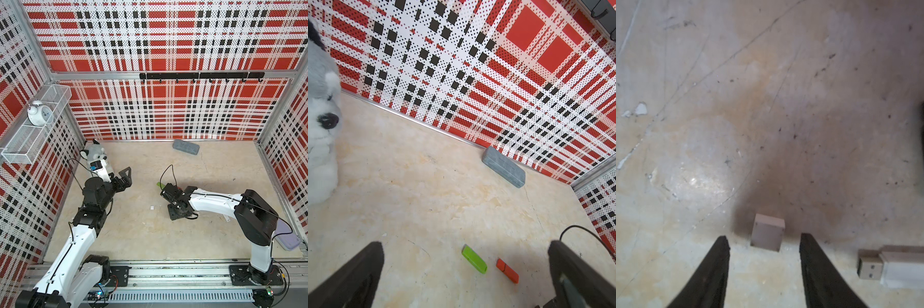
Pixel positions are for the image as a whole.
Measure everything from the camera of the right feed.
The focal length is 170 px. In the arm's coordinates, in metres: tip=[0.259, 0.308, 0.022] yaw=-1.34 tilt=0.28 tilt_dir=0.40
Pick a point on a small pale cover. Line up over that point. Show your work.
Small pale cover: pixel (767, 232)
Where the gripper would land: (764, 242)
Offset right in the picture ≈ 0.001 m
Offset up in the picture ≈ 0.005 m
Picture right, in the arm's axes = (cos(yaw), sin(yaw)) = (cos(-1.34), sin(-1.34)) = (0.229, -0.973)
Picture up, in the arm's axes = (-sin(yaw), cos(yaw)) = (0.973, 0.229)
Move = offset right * picture right + offset up * picture up = 0.001 * (0.229, -0.973) + 0.005 * (0.973, 0.229) = (0.005, 0.000) m
Goal = tip + move = (0.259, 0.308) + (0.005, 0.000) = (0.264, 0.308) m
Length of the move = sqrt(0.005^2 + 0.000^2) = 0.005 m
Lined up before the move (within 0.02 m)? 0.005 < 0.02, so yes
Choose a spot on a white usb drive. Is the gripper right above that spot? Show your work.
White usb drive: pixel (906, 269)
Where the gripper would land: (764, 242)
Offset right in the picture ≈ 0.086 m
Offset up in the picture ≈ -0.016 m
Picture right, in the arm's axes = (cos(yaw), sin(yaw)) = (cos(-1.34), sin(-1.34)) = (0.229, -0.973)
Picture up, in the arm's axes = (-sin(yaw), cos(yaw)) = (0.973, 0.229)
Move = offset right * picture right + offset up * picture up = 0.086 * (0.229, -0.973) + (-0.016) * (0.973, 0.229) = (0.004, -0.087) m
Goal = tip + move = (0.259, 0.308) + (0.004, -0.087) = (0.263, 0.221) m
Length of the move = sqrt(0.004^2 + (-0.087)^2) = 0.087 m
Lined up (within 0.02 m)? 0.087 >= 0.02, so no
